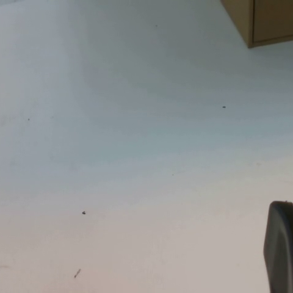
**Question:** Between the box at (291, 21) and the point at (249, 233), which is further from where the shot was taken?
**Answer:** the box at (291, 21)

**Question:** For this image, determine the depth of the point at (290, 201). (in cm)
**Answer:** 26.1 centimetres

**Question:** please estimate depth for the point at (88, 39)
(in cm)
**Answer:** 49.9 centimetres

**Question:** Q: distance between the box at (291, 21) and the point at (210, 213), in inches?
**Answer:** 10.1 inches

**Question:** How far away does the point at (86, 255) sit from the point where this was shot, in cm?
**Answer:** 25.1 centimetres

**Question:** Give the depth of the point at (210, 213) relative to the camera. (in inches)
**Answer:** 10.3 inches

